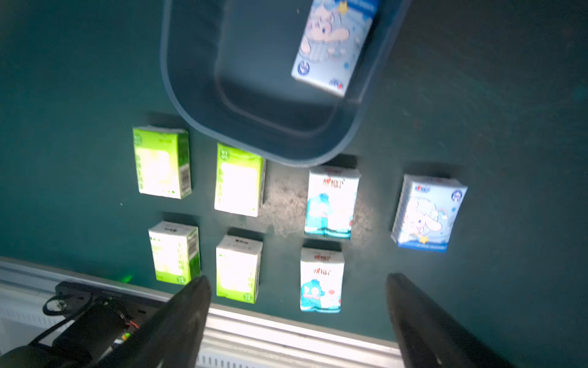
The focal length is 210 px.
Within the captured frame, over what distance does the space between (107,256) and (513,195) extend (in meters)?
0.531

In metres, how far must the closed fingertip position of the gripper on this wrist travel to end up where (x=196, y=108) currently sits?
0.159

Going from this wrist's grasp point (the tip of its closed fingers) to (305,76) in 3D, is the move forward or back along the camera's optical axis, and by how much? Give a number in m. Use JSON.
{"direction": "forward", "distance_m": 0.095}

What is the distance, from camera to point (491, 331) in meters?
0.272

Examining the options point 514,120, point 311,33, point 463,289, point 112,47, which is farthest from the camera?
point 463,289

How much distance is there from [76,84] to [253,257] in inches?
10.98

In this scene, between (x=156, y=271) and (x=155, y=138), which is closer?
(x=155, y=138)

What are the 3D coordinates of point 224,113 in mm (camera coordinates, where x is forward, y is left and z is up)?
(217, 74, 59)

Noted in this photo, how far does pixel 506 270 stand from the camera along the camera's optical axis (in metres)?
0.246

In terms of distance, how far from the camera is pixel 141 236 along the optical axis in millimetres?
292

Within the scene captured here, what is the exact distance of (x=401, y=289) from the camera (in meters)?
0.085

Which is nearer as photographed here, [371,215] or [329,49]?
[329,49]

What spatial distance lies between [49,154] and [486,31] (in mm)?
510

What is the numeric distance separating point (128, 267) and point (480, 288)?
48.6cm

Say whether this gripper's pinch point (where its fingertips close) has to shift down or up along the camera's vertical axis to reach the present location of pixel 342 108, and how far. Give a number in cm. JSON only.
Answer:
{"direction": "up", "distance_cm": 11.1}

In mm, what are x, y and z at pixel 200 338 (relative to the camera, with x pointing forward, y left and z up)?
(88, 40, -66)

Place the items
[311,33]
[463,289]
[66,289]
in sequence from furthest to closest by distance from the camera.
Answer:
[66,289], [463,289], [311,33]

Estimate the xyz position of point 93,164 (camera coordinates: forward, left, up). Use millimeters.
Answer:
(266, 259, 11)

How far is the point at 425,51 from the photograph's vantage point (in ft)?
0.637

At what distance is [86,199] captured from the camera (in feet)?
0.930

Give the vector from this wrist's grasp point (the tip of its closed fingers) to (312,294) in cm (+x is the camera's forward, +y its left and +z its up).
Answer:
(15.9, -2.2, -8.8)

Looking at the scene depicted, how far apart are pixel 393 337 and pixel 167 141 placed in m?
0.380

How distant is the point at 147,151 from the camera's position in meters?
0.224

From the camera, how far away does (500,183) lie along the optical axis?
0.720 feet

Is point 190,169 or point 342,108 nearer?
point 342,108

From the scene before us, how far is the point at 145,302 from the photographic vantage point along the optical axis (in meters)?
0.315

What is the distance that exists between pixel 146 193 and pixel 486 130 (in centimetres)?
37.5
